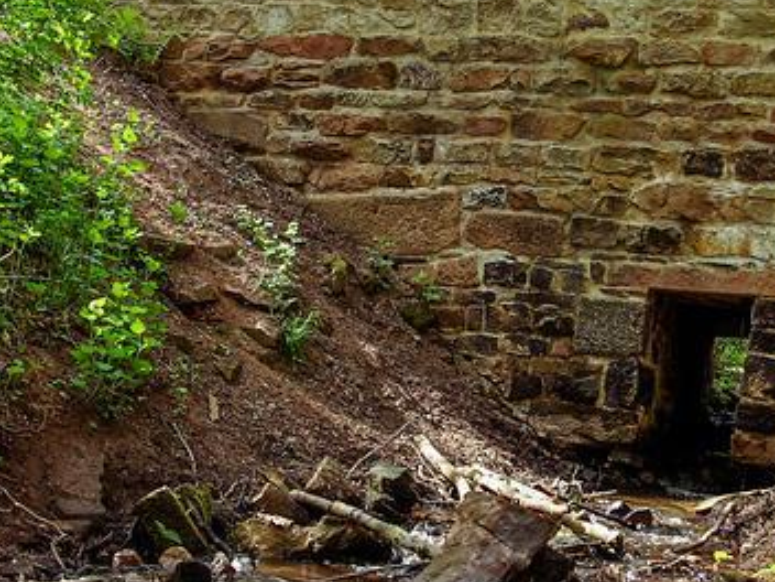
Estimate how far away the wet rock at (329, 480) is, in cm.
590.6
